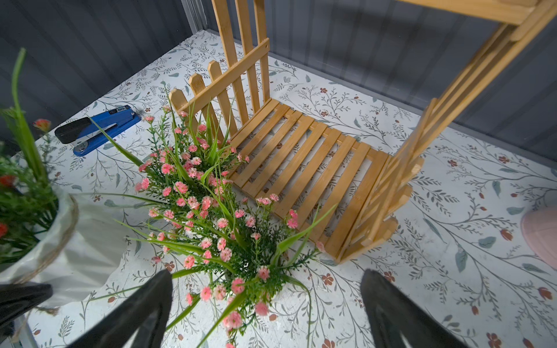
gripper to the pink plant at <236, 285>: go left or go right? left
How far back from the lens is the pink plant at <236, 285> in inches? 6.2 inches
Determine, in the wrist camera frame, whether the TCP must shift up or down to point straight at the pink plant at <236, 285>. down
